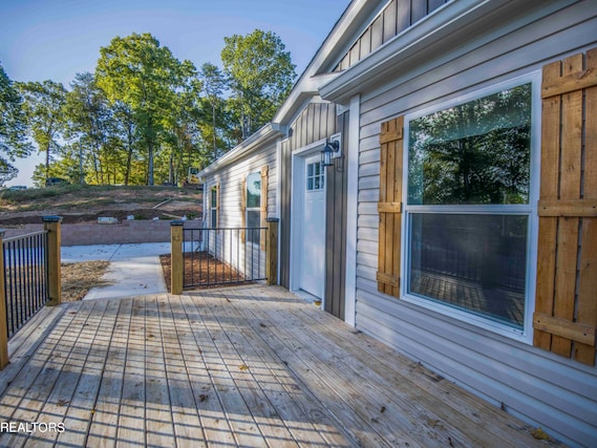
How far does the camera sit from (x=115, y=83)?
1966 centimetres

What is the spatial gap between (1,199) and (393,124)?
17682 mm

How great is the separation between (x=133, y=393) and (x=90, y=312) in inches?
82.7

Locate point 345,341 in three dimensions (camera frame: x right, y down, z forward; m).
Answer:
(0.43, 1.07, 2.77)

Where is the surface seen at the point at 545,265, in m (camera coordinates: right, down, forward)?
(1.28, 0.22, 1.55)

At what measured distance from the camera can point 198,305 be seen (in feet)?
12.7

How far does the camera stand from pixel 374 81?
2717 millimetres

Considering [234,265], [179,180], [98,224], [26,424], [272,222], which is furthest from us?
[179,180]

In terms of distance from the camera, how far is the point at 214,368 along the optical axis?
2.31 metres

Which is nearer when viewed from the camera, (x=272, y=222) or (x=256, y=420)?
(x=256, y=420)

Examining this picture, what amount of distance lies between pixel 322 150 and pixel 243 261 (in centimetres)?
354

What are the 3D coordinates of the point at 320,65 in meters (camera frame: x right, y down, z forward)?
(0.27, -1.95, 3.75)

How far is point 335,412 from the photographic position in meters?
1.78

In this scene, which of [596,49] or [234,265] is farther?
[234,265]

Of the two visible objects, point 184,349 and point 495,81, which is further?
point 184,349

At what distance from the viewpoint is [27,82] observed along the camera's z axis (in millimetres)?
22705

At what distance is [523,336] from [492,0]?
1850 mm

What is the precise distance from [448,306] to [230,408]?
62.1 inches

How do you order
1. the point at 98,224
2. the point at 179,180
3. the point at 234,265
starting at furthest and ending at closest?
the point at 179,180, the point at 98,224, the point at 234,265

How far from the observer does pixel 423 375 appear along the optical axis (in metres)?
2.19

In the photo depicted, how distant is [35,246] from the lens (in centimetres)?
327

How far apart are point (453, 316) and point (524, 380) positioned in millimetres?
498

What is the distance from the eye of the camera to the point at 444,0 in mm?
2209
